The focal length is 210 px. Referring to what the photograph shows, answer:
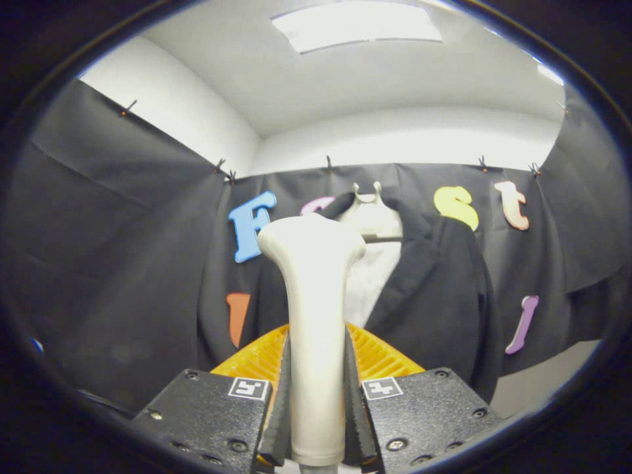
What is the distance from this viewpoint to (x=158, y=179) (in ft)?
2.361

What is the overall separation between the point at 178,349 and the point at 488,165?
165.8 centimetres

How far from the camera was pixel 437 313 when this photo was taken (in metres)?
0.227

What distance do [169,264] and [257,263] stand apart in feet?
1.218

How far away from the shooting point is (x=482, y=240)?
2.046 ft

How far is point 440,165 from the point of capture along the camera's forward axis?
82.9 centimetres

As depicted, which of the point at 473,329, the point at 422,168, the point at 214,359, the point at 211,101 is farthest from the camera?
the point at 211,101

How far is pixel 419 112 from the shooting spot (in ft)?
4.124

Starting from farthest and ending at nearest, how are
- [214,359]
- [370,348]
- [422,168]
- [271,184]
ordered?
[271,184]
[422,168]
[214,359]
[370,348]

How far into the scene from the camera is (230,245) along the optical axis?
916mm

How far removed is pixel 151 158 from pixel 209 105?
1262 mm

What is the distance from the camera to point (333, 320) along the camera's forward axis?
0.377 ft

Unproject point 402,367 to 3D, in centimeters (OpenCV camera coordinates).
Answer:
(4.1, 7.1, 7.6)

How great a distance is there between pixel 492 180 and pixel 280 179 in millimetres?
1057

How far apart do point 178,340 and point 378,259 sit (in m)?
0.773

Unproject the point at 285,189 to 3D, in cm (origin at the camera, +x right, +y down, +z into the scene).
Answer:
(-14.7, -25.8, 98.8)

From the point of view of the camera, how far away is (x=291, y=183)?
1003 mm

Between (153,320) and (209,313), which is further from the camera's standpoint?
(209,313)

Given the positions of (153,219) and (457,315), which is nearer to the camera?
(457,315)

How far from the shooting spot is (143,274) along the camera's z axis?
57.1 cm

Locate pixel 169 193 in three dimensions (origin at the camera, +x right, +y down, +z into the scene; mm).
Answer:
(-667, -228, 776)

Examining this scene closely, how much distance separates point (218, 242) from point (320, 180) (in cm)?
58.2

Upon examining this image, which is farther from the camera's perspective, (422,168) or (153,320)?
(422,168)
